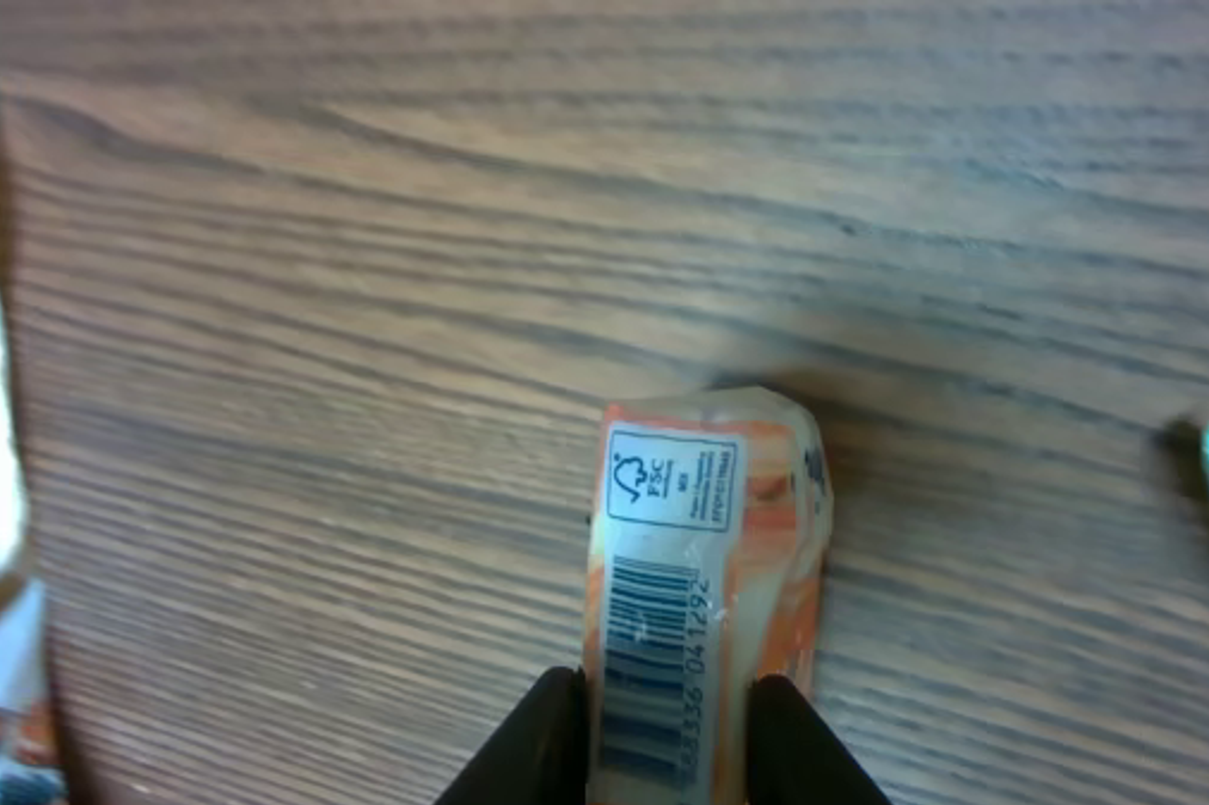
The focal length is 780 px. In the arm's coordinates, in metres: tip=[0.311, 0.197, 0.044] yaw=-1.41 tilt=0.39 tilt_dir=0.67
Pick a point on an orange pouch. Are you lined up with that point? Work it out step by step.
Orange pouch: at (710, 521)
Spot straight below the gripper: (672, 711)
Offset right in the image ~ 0.005 m
Offset up in the image ~ 0.025 m
Image right, in the arm's axes = (cos(yaw), sin(yaw)) = (cos(-1.41), sin(-1.41)) = (0.160, -0.987)
Image up, in the arm's axes = (-sin(yaw), cos(yaw)) = (0.987, 0.160)
Move = offset right * image right + offset up * image up = 0.005 * (0.160, -0.987) + 0.025 * (0.987, 0.160) = (0.025, -0.001) m
Goal = tip + move = (0.311, 0.197) + (0.025, -0.001) = (0.336, 0.196) m
Length of the move = sqrt(0.025**2 + (-0.001)**2) = 0.025 m
Lined up (within 0.02 m)? 0.025 >= 0.02, so no
